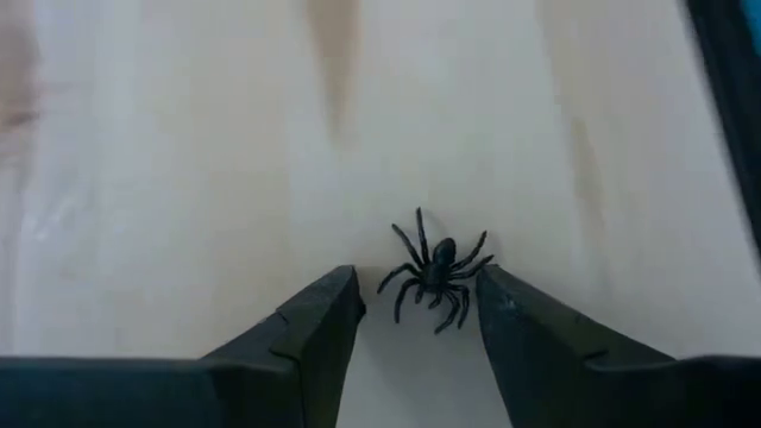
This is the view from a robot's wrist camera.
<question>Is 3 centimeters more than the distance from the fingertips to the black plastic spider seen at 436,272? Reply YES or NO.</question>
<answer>YES</answer>
